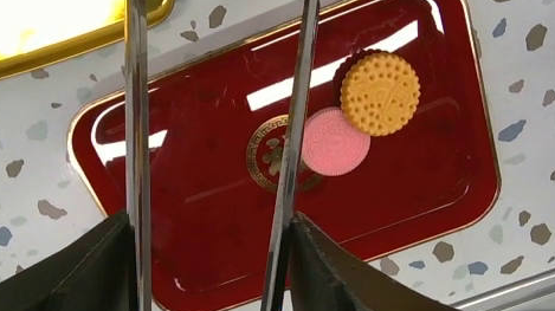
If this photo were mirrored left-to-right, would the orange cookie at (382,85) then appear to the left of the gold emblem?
yes
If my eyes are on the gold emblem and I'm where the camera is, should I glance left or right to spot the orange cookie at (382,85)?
right
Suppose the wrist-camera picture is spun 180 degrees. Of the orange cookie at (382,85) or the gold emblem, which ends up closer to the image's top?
the gold emblem
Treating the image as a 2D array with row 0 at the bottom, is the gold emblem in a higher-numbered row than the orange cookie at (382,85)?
no
